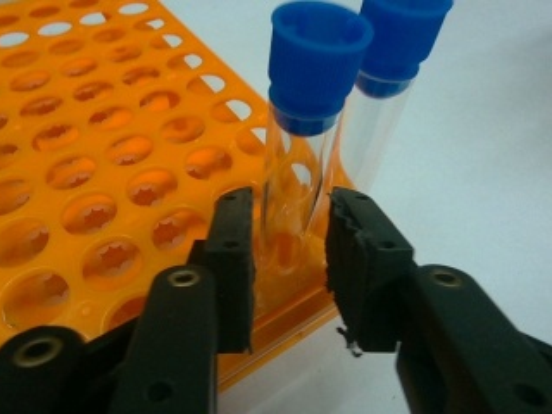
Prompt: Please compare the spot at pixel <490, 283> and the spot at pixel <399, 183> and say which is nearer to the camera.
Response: spot at pixel <490, 283>

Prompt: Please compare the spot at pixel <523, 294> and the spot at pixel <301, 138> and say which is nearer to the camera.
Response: spot at pixel <301, 138>

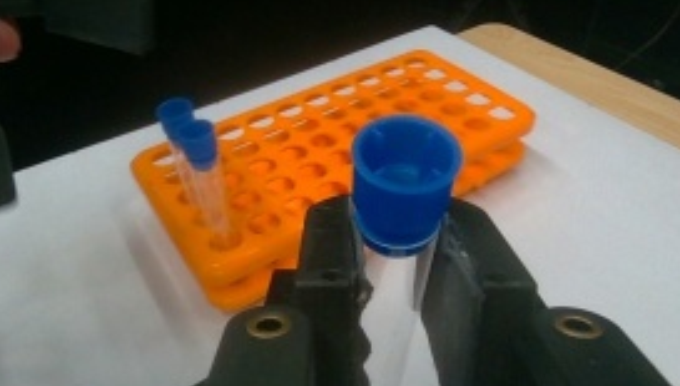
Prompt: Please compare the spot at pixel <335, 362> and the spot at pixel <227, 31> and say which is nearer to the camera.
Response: spot at pixel <335, 362>

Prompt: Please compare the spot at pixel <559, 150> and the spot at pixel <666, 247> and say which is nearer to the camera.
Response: spot at pixel <666, 247>

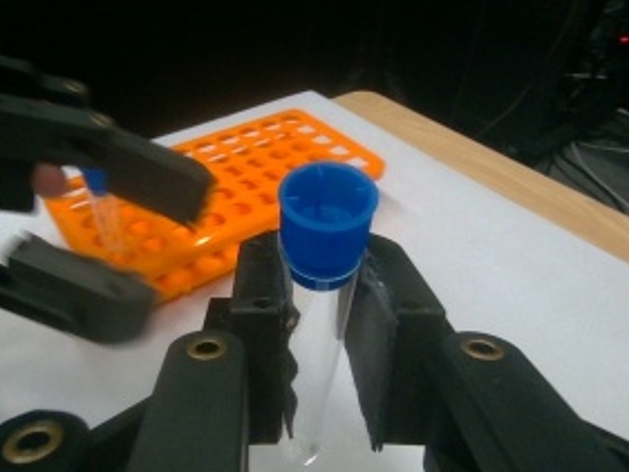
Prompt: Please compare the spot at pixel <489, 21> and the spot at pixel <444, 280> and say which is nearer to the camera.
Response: spot at pixel <444, 280>

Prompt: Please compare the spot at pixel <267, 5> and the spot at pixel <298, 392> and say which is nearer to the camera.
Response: spot at pixel <298, 392>

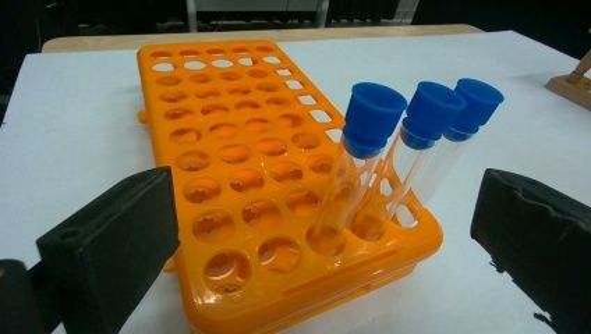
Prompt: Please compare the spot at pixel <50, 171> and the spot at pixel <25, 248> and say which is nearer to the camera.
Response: spot at pixel <25, 248>

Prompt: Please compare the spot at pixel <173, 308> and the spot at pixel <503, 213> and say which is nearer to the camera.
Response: spot at pixel <503, 213>

